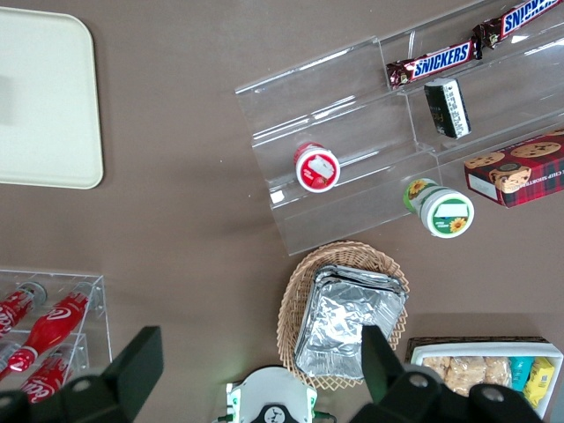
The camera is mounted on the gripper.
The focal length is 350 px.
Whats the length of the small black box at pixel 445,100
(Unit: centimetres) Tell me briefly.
Roughly 7.6 centimetres.
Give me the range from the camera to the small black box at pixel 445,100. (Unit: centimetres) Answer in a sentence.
It's roughly 42.0 centimetres from the lens.
